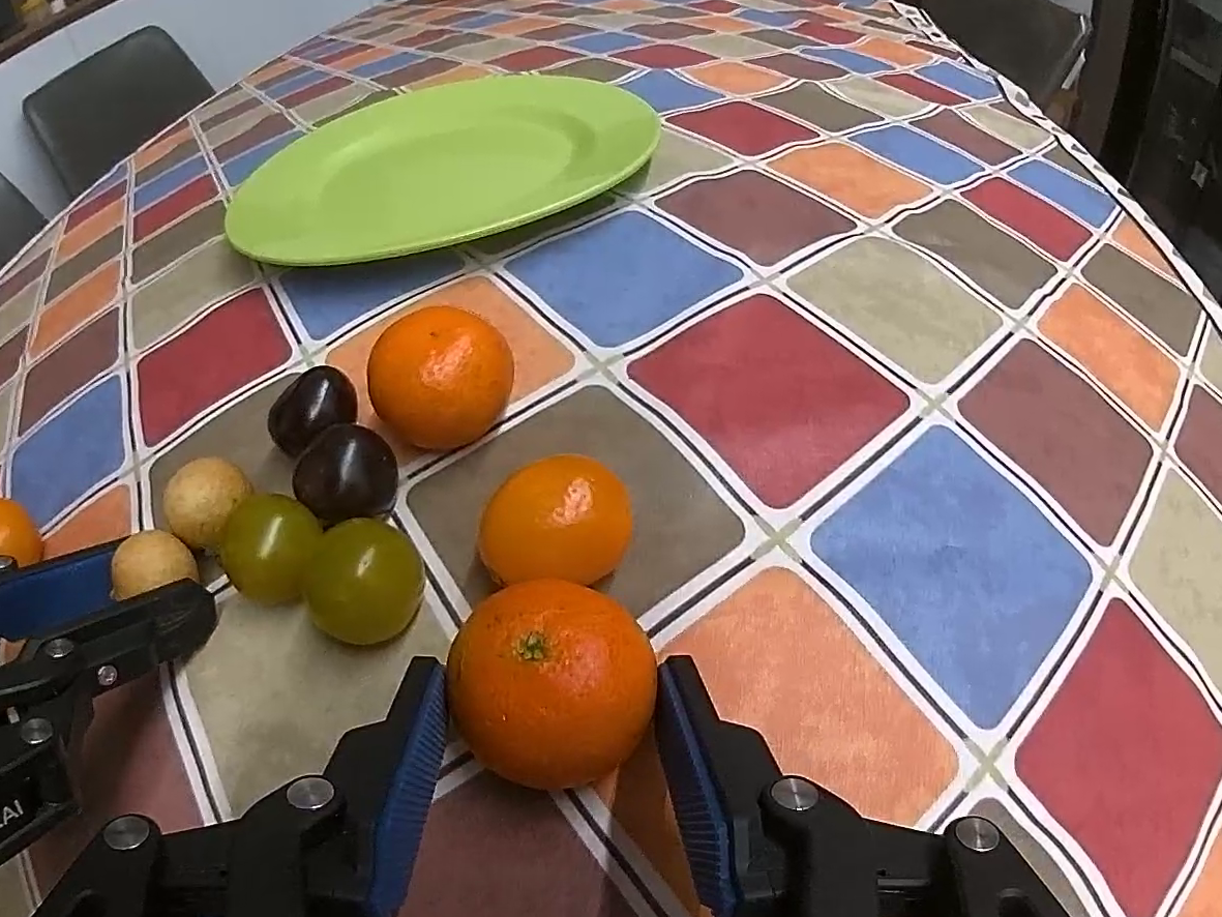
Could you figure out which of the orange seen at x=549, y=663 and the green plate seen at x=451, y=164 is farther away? The green plate, it's more distant.
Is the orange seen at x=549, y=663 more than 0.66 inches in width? yes
